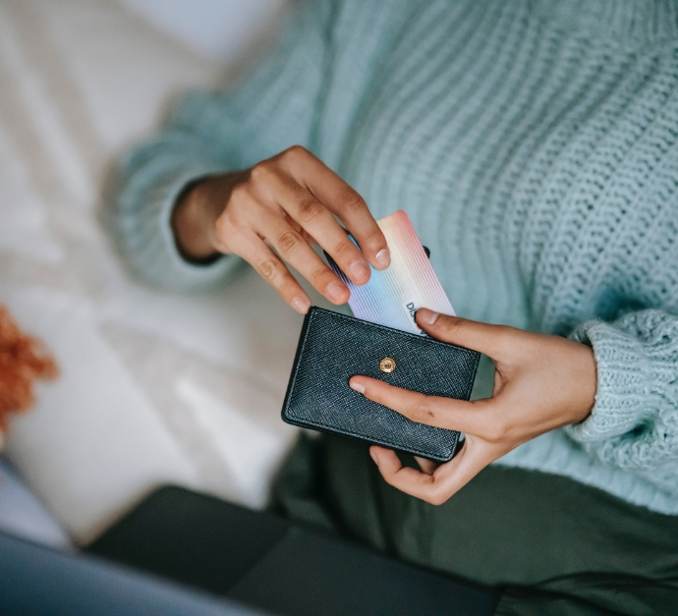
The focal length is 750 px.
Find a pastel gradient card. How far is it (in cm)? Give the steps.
Location: (398, 281)
Edges: (392, 326), (406, 213)
Size in the image = sqrt((406 - 392)^2 + (326 - 213)^2) = 114 px
Actual size: about 6.7 cm
Depth = focal length * actual size / size in the image = 750 * 6.7 / 114 = 44.1 cm
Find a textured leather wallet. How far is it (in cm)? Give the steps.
Location: (382, 362)
Edges: (294, 365), (467, 399)
Size in the image = sqrt((467 - 294)^2 + (399 - 365)^2) = 176 px
Actual size: about 10.3 cm
Depth = focal length * actual size / size in the image = 750 * 10.3 / 176 = 43.9 cm
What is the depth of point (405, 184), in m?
0.585
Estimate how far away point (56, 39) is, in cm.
63.3
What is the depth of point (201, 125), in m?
0.651
